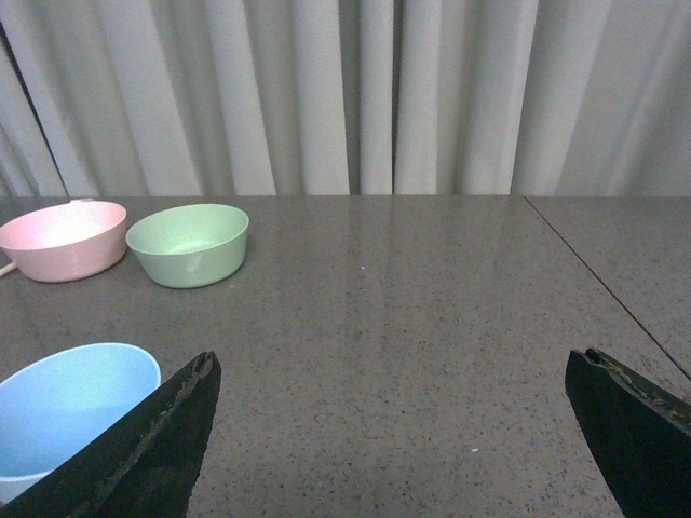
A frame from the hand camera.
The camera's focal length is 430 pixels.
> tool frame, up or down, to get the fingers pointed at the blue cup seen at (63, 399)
Down
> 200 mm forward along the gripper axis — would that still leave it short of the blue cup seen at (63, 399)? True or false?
False
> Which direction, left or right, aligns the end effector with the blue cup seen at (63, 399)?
Left
